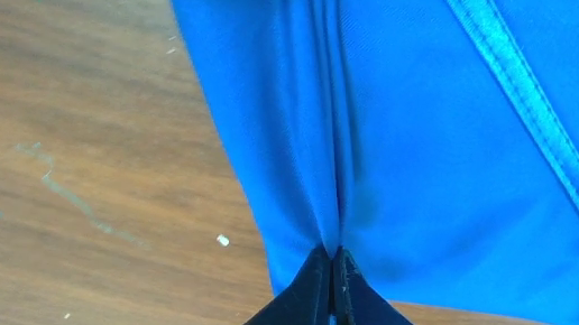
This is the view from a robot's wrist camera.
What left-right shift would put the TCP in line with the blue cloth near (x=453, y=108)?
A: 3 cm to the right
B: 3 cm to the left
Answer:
A
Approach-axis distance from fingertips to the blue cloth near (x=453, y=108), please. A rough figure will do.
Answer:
2 cm
